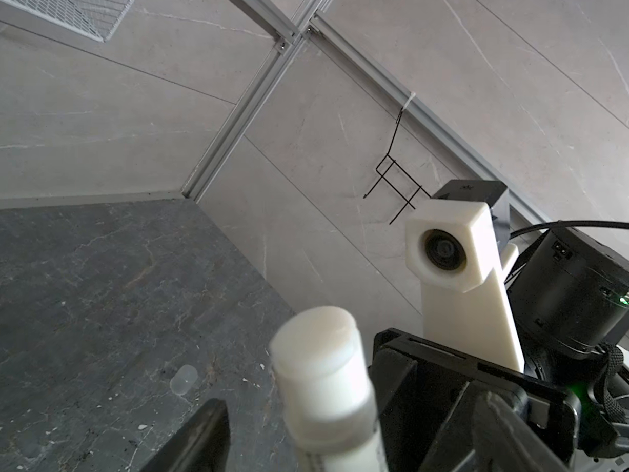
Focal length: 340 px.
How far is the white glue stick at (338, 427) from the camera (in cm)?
8.8
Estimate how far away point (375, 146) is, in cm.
73.6
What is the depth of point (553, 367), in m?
0.219
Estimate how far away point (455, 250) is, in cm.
14.2
